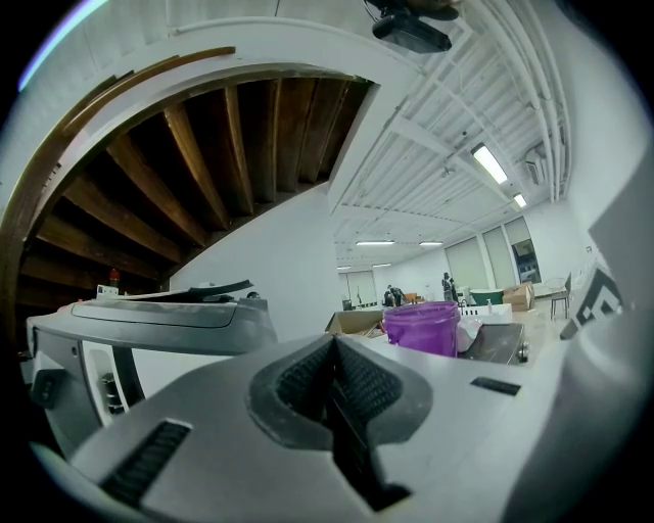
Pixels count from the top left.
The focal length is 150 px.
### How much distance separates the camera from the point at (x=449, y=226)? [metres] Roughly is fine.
around 3.7 m

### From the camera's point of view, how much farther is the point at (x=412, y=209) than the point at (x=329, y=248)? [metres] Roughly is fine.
around 1.2 m

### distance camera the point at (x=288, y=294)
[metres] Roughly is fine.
around 1.5 m

